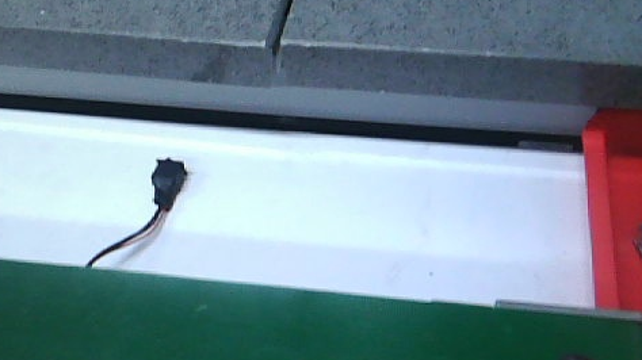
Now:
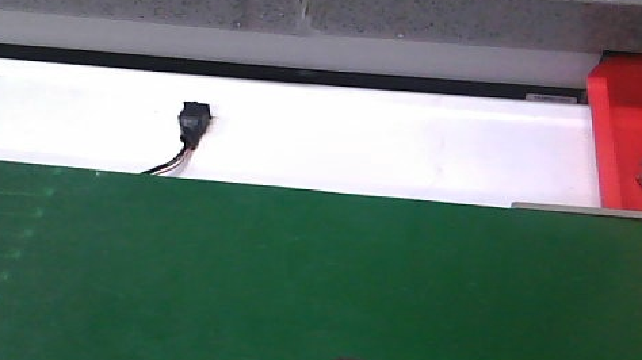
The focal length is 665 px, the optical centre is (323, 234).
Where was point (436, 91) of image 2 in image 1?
[423, 139]
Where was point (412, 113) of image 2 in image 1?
[398, 166]
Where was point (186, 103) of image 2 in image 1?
[159, 161]
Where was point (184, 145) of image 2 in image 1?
[158, 208]
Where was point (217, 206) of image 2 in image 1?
[186, 311]
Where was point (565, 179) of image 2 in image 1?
[558, 241]
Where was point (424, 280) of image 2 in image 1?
out of view
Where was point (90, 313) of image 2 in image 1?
out of view
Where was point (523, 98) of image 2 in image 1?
[515, 145]
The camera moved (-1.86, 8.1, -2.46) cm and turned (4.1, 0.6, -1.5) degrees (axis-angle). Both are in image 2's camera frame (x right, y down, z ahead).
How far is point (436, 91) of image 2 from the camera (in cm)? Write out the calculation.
In image 1: (423, 139)
Lens distortion: small
With the camera's turn undone = (423, 139) rotated by (-4.1, -0.6, 1.5) degrees = (417, 190)
Shift in y = 190 − 91 = 99 px
Pixels from centre = 190 − 234 = -44 px
Depth = (focal length × move down − pixels from centre × move ahead) / shift = (665 × 8.1 − (-44) × (-2.46)) / 99 = (5386.5 − 108.24) / 99 = 5278.26 / 99 = 53.3 cm
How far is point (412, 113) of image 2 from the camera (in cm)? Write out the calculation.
In image 1: (398, 166)
Lens distortion: small
With the camera's turn undone = (398, 166) rotated by (-4.1, -0.6, 1.5) degrees = (392, 216)
Shift in y = 216 − 113 = 103 px
Pixels from centre = 216 − 234 = -18 px
Depth = (focal length × move down − pixels from centre × move ahead) / shift = (665 × 8.1 − (-18) × (-2.46)) / 103 = (5386.5 − 44.28) / 103 = 5342.22 / 103 = 51.9 cm
